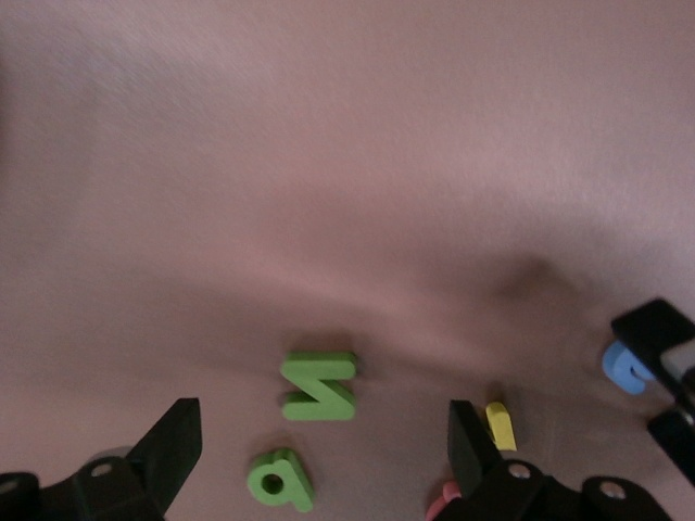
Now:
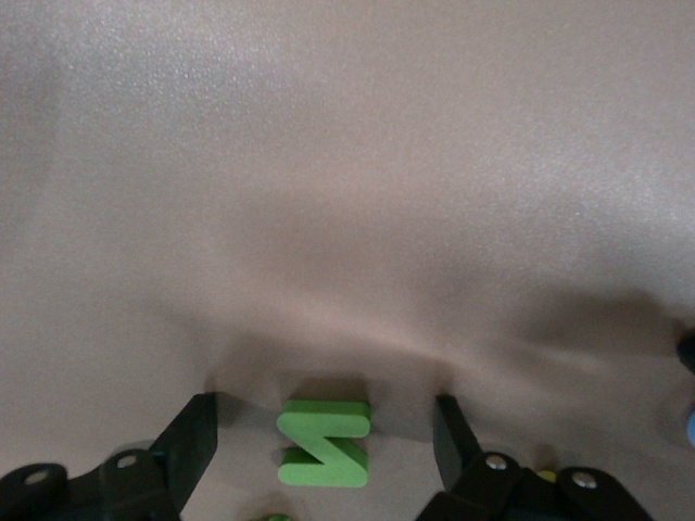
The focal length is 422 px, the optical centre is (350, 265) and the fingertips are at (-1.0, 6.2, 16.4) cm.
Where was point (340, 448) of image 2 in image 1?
[331, 388]
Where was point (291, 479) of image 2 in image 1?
[293, 415]
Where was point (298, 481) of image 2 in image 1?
[298, 417]
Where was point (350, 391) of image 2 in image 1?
[338, 342]
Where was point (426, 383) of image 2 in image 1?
[399, 335]
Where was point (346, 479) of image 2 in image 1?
[338, 414]
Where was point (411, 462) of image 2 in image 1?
[389, 400]
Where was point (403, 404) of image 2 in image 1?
[381, 352]
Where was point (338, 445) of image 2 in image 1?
[330, 386]
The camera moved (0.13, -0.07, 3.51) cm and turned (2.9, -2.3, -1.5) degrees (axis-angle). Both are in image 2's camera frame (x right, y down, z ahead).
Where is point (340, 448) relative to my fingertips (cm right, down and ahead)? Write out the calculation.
In image 1: (331, 388)
Lens distortion: small
Without the rotation = (331, 388) rotated by (-2.9, 2.3, 1.5) degrees = (344, 411)
Parallax in y = 411 − 448 = -37 px
Pixels from centre = 411 − 265 = 146 px
Depth = (focal length × move down − pixels from centre × move ahead) / parallax = (422 × (-0.07) − 146 × 3.51) / (-37) = (-29.54 − 512.46) / (-37) = -542 / (-37) = 14.6 cm
Right of the camera = (x − centre x) × depth / focal length = (340 − 350) × 14.6 / 422 = -0.3 cm
Down from the camera = (y − centre y) × depth / focal length = (448 − 265) × 14.6 / 422 = 6.3 cm
Offset = (right, down, depth) − fingertips = (-0.3, 6.3, 14.6) − (-1.0, 6.2, 16.4) = (0.7, 0.1, -1.8) cm
Between the fingers? yes
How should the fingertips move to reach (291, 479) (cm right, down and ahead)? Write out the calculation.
In image 1: (293, 415)
Lens distortion: small
Without the rotation = (293, 415) rotated by (-2.9, 2.3, 1.5) degrees = (305, 437)
Parallax in y = 437 − 479 = -42 px
Pixels from centre = 437 − 265 = 172 px
Depth = (focal length × move down − pixels from centre × move ahead) / parallax = (422 × (-0.07) − 172 × 3.51) / (-42) = (-29.54 − 603.72) / (-42) = -633.26 / (-42) = 15.1 cm
Right of the camera = (x − centre x) × depth / focal length = (291 − 350) × 15.1 / 422 = -2.1 cm
Down from the camera = (y − centre y) × depth / focal length = (479 − 265) × 15.1 / 422 = 7.7 cm
Offset = (right, down, depth) − fingertips = (-2.1, 7.7, 15.1) − (-1.0, 6.2, 16.4) = (-1.1, 1.5, -1.3) cm
Between the fingers? maybe
